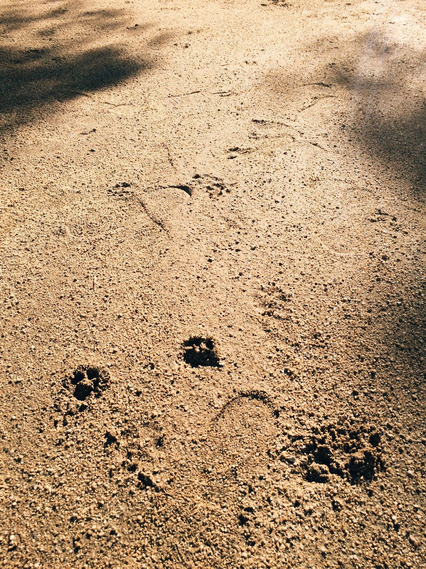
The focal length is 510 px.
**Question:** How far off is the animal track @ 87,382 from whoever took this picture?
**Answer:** About 675 millimeters.

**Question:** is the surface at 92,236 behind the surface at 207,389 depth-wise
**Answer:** Yep.

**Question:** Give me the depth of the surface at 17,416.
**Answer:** About 652 millimeters.

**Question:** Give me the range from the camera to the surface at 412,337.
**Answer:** About 713 millimeters.

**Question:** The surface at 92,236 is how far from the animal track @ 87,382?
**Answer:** About 275 millimeters.

